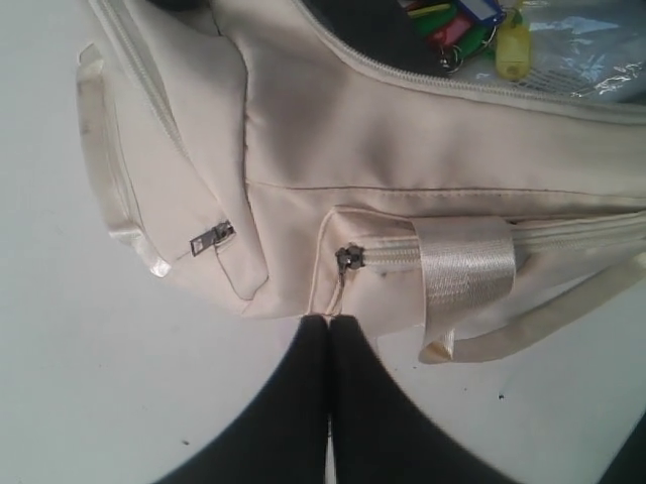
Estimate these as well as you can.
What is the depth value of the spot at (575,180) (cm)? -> 20.6 cm
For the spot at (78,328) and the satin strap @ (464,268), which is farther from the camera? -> the spot at (78,328)
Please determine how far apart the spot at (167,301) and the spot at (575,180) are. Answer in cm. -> 28.1 cm
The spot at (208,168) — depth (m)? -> 0.203 m
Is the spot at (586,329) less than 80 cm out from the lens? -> yes
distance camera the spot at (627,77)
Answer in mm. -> 308 mm
